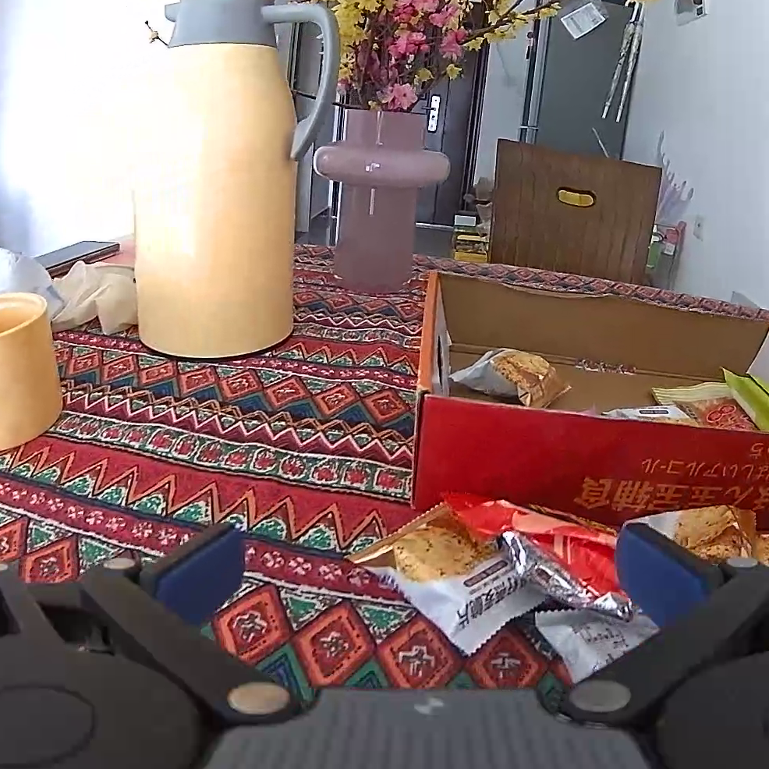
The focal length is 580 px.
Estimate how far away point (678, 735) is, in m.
0.050
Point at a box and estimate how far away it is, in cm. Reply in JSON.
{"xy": [562, 458], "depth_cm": 28.4}
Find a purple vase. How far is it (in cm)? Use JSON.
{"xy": [380, 162], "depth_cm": 57.0}
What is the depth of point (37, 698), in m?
0.049
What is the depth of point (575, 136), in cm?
293.6
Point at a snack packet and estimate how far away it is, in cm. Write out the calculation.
Position in the image: (501, 373)
Opposite edges: (473, 362), (565, 391)
Span in pixels = sqrt((565 - 473)^2 + (391 - 362)^2) = 96 px
True span: about 7.2 cm
Depth = focal length * true span / span in pixels = 580 * 7.2 / 96 = 43.5 cm
